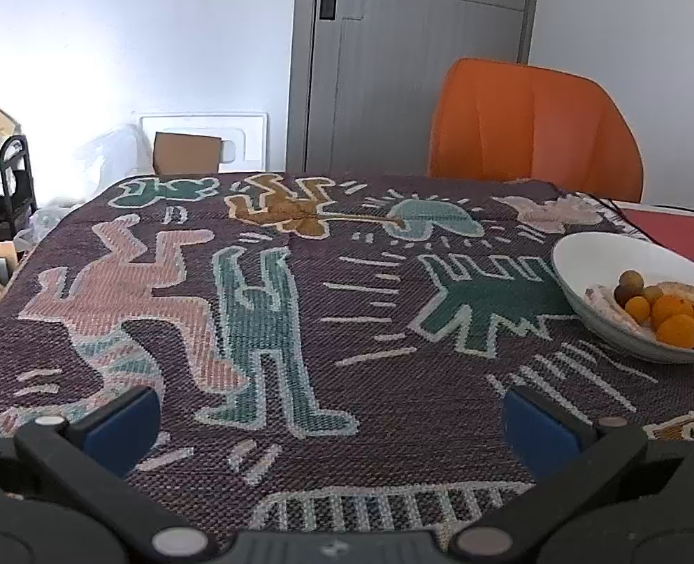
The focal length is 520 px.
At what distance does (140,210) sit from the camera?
1.728 feet

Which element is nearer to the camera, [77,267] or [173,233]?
[77,267]

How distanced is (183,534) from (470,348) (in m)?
0.335

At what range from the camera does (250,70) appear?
1.659 meters

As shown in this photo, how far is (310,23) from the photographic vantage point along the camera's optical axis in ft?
5.266

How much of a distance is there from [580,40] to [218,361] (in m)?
1.596

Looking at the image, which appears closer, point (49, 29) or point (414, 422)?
point (414, 422)

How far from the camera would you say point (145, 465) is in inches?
10.07

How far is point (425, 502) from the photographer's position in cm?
25.6

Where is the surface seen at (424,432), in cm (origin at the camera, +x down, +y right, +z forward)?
(8.9, 4.6, 29.9)

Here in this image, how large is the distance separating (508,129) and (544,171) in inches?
4.52

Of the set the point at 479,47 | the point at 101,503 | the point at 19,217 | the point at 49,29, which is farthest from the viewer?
the point at 479,47

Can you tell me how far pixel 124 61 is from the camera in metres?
1.566

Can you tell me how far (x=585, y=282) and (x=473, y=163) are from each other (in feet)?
1.643

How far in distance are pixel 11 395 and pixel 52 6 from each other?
5.646ft

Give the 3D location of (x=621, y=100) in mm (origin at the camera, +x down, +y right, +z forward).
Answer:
(-504, 777, 1267)

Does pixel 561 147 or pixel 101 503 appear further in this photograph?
pixel 561 147

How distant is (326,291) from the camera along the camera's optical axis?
0.423 meters

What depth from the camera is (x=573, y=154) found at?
94.8cm

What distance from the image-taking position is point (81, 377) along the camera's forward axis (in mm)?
305

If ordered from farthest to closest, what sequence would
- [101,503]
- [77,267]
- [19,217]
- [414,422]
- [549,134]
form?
[19,217]
[549,134]
[77,267]
[414,422]
[101,503]

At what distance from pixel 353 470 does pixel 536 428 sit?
0.175 m

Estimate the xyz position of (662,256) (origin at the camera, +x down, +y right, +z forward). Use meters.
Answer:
(-0.026, 0.336, 0.485)
